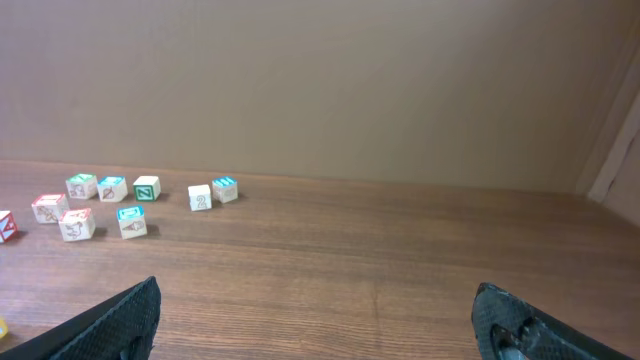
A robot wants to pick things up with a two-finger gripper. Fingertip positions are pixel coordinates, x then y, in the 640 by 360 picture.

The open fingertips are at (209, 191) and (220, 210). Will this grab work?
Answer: No

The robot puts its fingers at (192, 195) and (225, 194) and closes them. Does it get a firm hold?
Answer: No

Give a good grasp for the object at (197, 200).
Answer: [[183, 204], [217, 201]]

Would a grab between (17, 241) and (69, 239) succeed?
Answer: No

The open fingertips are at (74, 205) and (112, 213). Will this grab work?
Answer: No

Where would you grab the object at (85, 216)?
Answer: [[54, 232], [102, 227]]

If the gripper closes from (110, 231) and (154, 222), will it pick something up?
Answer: Yes

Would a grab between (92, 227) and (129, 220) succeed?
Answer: No

